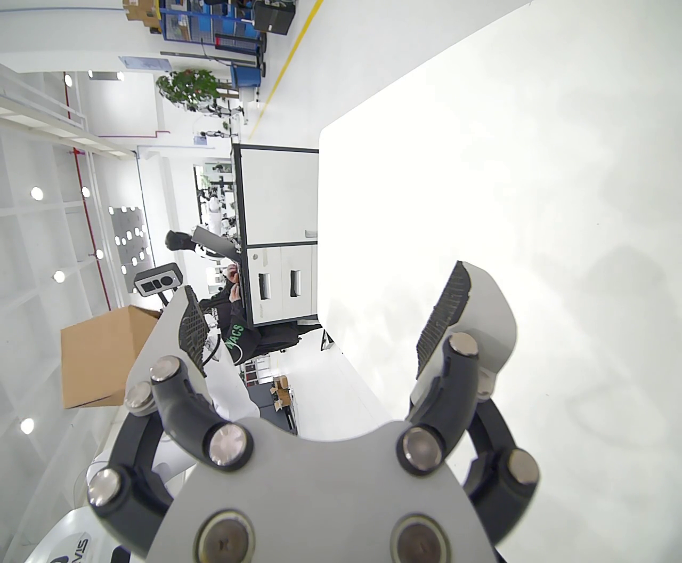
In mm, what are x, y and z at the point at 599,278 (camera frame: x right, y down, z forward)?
(220, 7, 187)

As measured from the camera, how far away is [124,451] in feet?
0.21

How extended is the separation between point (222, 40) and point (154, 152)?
274.8 centimetres

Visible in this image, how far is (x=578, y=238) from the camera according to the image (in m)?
0.20

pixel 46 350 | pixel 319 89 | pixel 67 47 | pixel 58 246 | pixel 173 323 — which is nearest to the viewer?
pixel 173 323

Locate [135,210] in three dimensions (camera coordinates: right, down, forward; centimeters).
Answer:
(-416.5, -128.2, 541.5)

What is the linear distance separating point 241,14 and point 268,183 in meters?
4.11

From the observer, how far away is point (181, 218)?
5747 millimetres

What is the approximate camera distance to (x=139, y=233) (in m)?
5.54

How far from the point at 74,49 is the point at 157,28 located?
3.945ft

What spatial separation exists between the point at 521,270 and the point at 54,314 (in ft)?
22.36

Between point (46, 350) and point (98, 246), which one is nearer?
point (46, 350)

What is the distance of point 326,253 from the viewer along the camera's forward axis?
73.9cm

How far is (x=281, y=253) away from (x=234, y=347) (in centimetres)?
51.4

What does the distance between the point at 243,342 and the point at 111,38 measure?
5.04m

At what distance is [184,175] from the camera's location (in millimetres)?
5560

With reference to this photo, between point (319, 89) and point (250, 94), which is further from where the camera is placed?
point (250, 94)

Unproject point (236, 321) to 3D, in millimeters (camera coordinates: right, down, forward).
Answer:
(-431, 241, 1199)

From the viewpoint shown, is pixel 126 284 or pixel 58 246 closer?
pixel 58 246

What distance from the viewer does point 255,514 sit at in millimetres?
44

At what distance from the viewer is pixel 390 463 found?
0.05 metres

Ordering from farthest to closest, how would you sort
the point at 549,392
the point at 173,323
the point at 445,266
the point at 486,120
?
the point at 445,266 → the point at 486,120 → the point at 549,392 → the point at 173,323

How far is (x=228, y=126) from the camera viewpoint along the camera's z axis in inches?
209.00
